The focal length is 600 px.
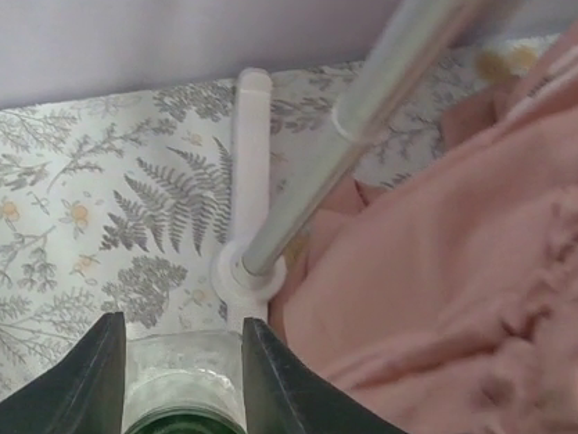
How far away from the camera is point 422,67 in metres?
0.218

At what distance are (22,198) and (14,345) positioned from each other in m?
0.124

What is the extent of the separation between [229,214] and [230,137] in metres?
0.075

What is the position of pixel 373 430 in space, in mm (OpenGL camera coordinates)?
(11, -28, -79)

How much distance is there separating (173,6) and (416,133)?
265 millimetres

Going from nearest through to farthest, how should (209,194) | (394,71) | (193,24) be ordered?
(394,71), (193,24), (209,194)

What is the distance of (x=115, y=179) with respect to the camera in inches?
19.86

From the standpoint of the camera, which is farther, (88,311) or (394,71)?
(88,311)

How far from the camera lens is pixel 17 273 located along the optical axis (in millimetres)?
454

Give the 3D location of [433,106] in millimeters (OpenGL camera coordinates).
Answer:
(137, 107, -615)

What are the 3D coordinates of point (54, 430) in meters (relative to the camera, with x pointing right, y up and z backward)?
(-0.031, -0.028, -0.074)

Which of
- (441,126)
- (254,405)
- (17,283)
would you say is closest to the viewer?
(254,405)

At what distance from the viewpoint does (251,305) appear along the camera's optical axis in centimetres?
47.6

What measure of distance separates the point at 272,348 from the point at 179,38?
1.403 feet

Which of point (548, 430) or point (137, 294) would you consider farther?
point (137, 294)

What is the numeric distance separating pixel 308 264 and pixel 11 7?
0.288m

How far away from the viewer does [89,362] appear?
10.3 centimetres

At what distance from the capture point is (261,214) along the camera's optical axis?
50.9 centimetres

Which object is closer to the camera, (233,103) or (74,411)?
(74,411)

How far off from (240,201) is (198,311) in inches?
3.91

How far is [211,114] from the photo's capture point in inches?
21.72

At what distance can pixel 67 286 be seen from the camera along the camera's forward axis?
46.1 centimetres

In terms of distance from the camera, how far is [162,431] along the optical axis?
0.366 ft
